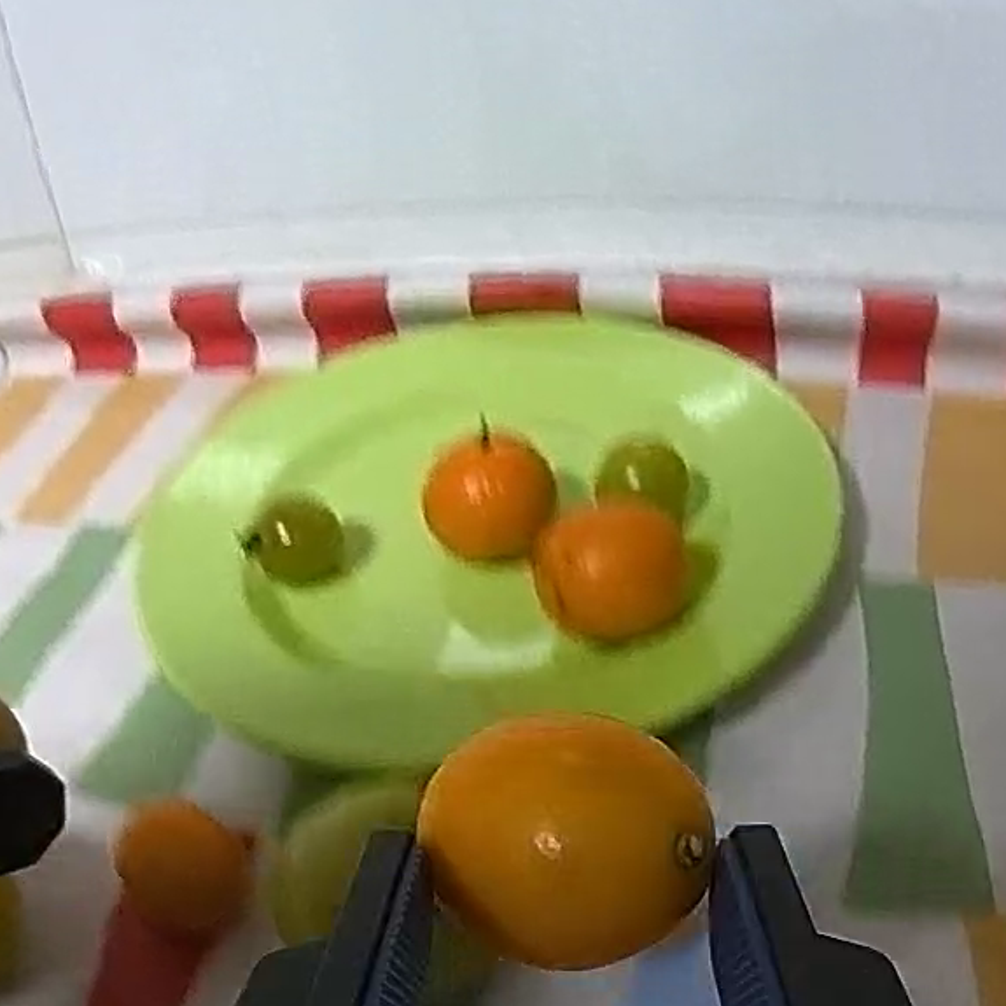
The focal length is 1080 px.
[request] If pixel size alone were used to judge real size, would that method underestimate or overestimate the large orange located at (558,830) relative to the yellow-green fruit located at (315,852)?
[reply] Overestimate
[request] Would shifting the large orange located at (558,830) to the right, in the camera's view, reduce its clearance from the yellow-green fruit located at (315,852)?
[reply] No
